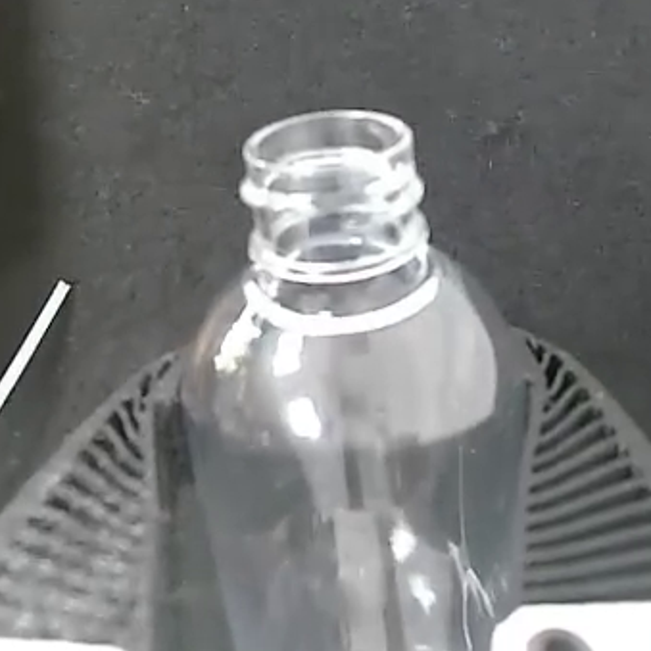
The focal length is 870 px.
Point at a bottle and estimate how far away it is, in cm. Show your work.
Pixel: (358, 377)
Edge pixels: (185, 416), (529, 416)
Apparent size = 529 - 185 = 344 px
Physical size: about 4.6 cm
Depth = focal length * physical size / apparent size = 870 * 4.6 / 344 = 11.6 cm
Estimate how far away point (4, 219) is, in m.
0.24
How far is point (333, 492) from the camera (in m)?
0.11
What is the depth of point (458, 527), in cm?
11.1
